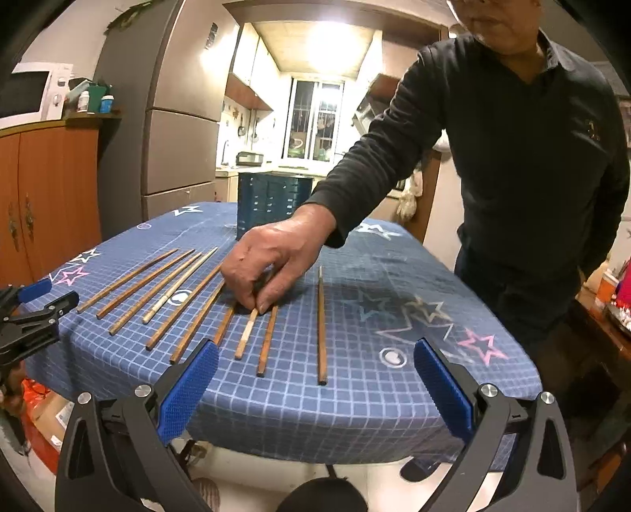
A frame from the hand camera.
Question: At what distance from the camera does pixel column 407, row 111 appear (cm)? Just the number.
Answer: 34.0

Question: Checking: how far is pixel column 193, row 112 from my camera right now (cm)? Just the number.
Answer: 85.0

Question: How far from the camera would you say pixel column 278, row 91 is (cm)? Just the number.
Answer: 282.7

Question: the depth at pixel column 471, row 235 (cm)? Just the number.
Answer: 48.2

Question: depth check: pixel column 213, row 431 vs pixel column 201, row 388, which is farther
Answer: pixel column 213, row 431

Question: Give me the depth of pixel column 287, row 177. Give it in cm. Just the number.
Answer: 40.9

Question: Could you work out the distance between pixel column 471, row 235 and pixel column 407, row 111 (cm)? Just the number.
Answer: 32.0

